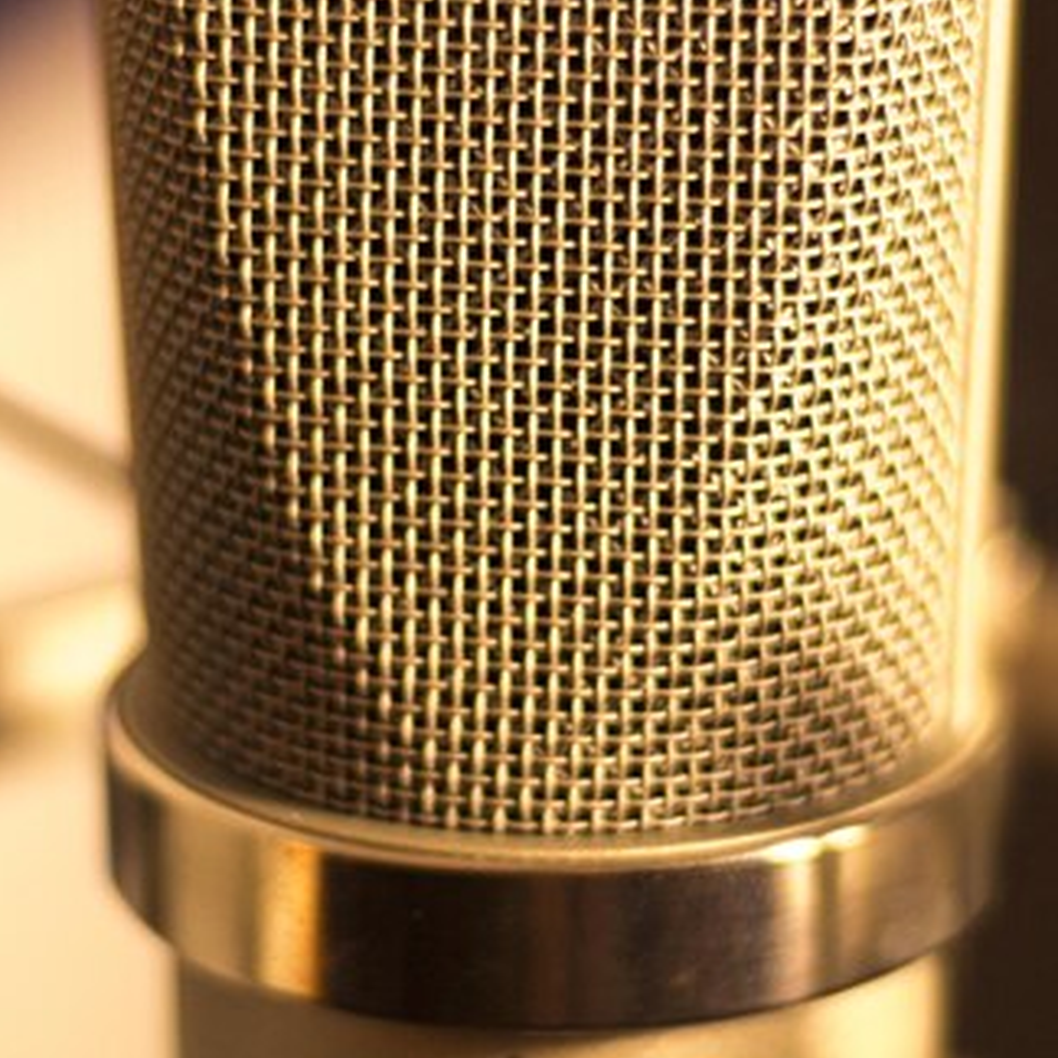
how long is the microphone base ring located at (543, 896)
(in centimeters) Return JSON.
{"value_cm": 5.0}
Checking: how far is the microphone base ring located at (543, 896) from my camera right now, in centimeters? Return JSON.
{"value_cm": 25.3}
